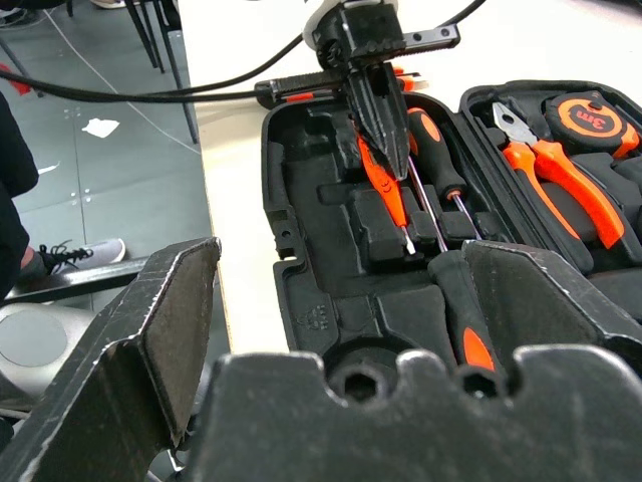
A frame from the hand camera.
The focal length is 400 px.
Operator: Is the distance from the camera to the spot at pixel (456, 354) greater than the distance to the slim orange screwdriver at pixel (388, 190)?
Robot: No.
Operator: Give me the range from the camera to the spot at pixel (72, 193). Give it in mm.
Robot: 1201 mm.
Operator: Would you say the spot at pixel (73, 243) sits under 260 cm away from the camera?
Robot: Yes.
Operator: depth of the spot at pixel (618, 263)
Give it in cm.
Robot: 22.9 cm.
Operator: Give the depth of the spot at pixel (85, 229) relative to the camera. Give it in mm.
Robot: 1114 mm.
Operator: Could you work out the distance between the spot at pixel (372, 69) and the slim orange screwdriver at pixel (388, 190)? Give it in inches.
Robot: 3.2 in.
